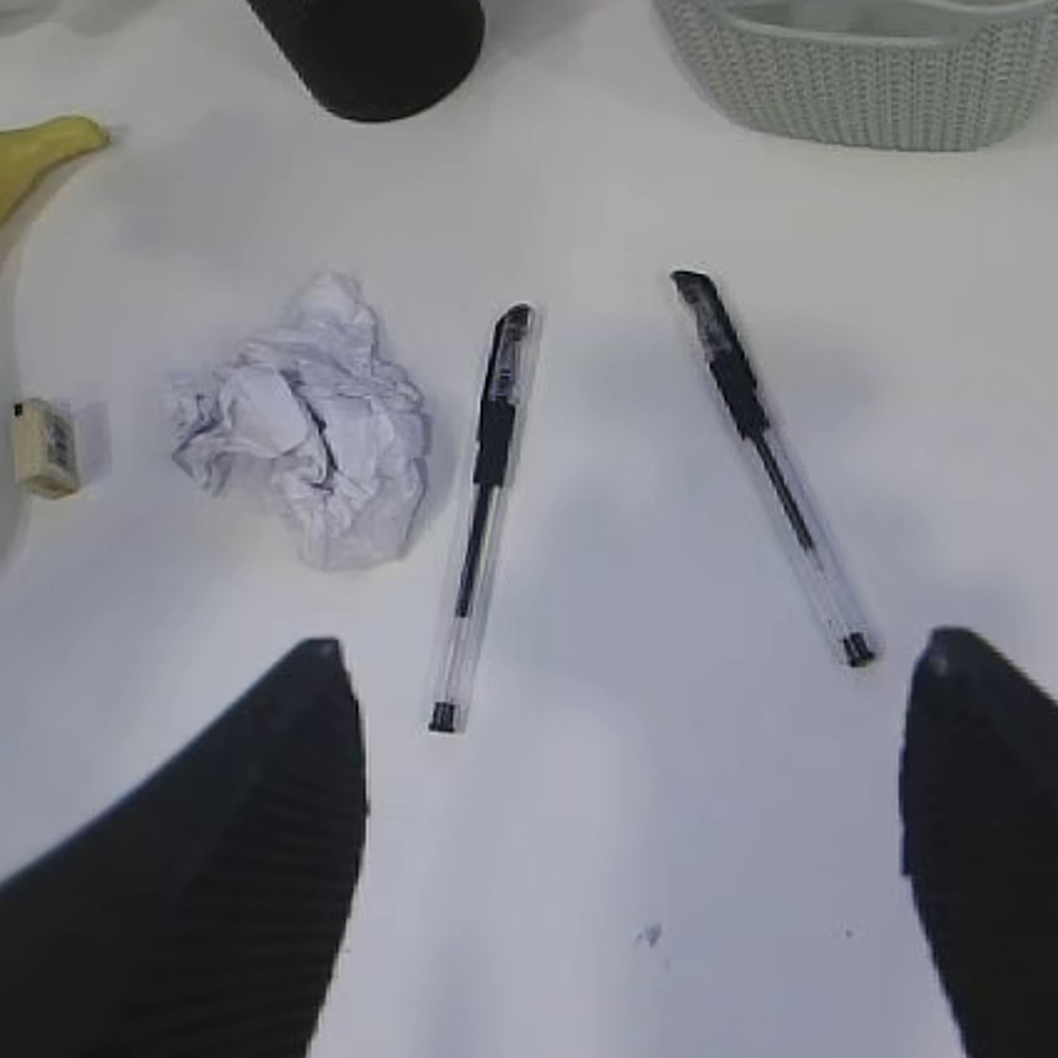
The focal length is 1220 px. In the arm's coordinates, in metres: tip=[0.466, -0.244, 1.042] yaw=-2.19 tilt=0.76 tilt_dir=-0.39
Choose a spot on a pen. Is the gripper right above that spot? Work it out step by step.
Pen: at (832, 598)
Where the gripper would land: (792, 758)
Error right in the image ≈ 0.015 m
Error up in the image ≈ 0.048 m
Image right, in the arm's axes = (cos(yaw), sin(yaw)) = (cos(-2.19), sin(-2.19)) = (-0.580, -0.814)
Image up, in the arm's axes = (-sin(yaw), cos(yaw)) = (0.814, -0.580)
Move = error right × image right + error up × image up = 0.015 × (-0.580, -0.814) + 0.048 × (0.814, -0.580) = (0.030, -0.040) m
Target = tip + move = (0.466, -0.244) + (0.030, -0.040) = (0.496, -0.284) m
Distance to move = √(0.030² + (-0.040)²) = 0.050 m
Lined up (within 0.02 m)? 0.050 ≥ 0.02, so no
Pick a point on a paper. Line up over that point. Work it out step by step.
Paper: at (312, 421)
Where the gripper would land: (792, 758)
Error right in the image ≈ -0.151 m
Error up in the image ≈ 0.109 m
Image right, in the arm's axes = (cos(yaw), sin(yaw)) = (cos(-2.19), sin(-2.19)) = (-0.580, -0.814)
Image up, in the arm's axes = (-sin(yaw), cos(yaw)) = (0.814, -0.580)
Move = error right × image right + error up × image up = -0.151 × (-0.580, -0.814) + 0.109 × (0.814, -0.580) = (0.176, 0.060) m
Target = tip + move = (0.466, -0.244) + (0.176, 0.060) = (0.642, -0.184) m
Distance to move = √(0.176² + 0.060²) = 0.186 m
Lined up to begin with (within 0.02 m)? 0.186 ≥ 0.02, so no
